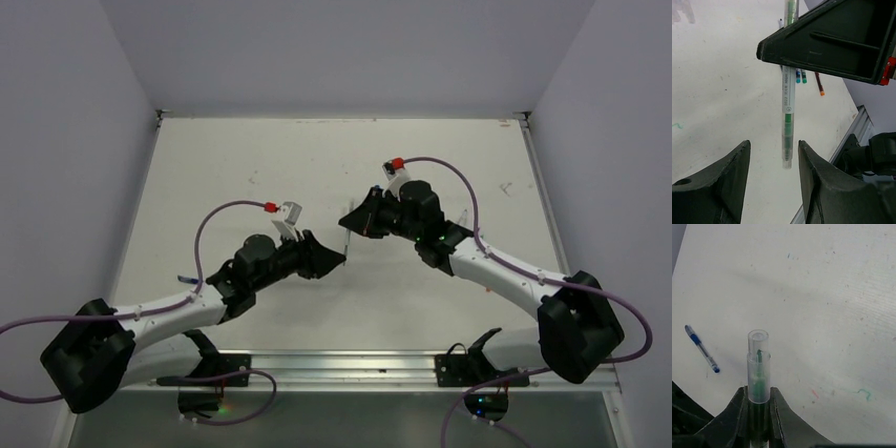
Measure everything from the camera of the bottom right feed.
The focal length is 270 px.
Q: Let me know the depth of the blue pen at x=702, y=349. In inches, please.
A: The blue pen at x=702, y=349 sits about 19.4 inches away.
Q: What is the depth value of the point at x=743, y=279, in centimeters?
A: 44.4 centimeters, roughly.
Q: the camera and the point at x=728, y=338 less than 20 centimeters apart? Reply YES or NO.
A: NO
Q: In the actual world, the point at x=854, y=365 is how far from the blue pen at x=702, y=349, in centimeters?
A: Around 30.3 centimeters, point to point.
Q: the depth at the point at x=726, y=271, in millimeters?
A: I'd say 480 millimeters.
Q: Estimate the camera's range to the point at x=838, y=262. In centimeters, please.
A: Roughly 32.7 centimeters from the viewpoint.
